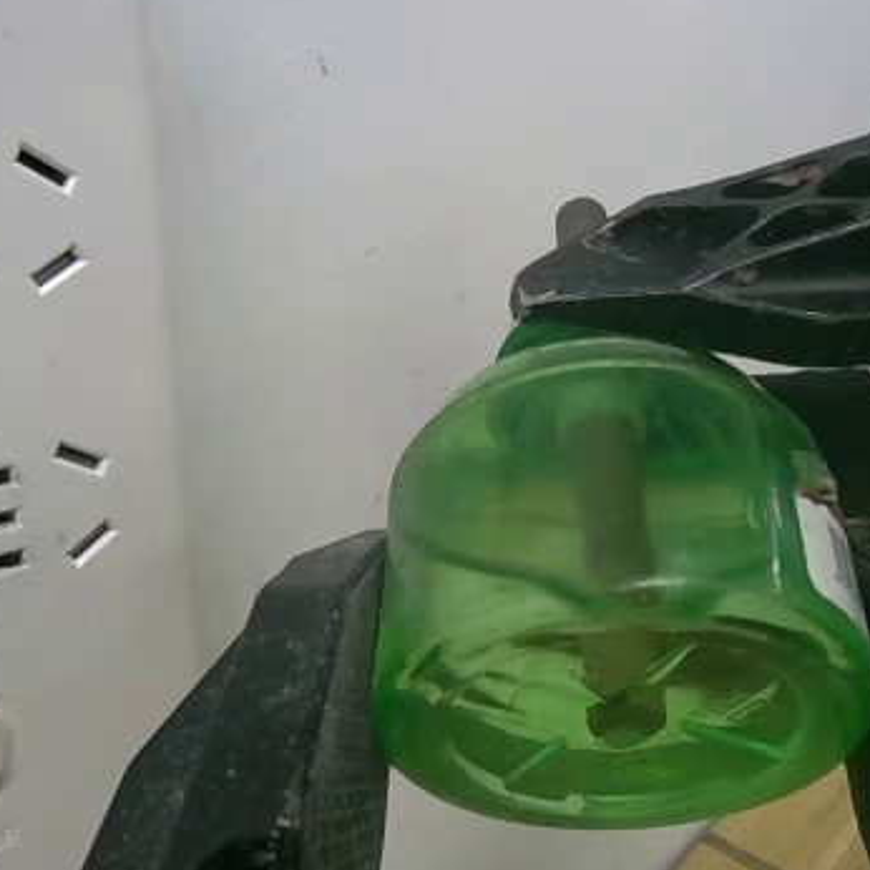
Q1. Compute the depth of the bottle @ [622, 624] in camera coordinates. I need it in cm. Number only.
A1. 7.1

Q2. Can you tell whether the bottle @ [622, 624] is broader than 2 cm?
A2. yes

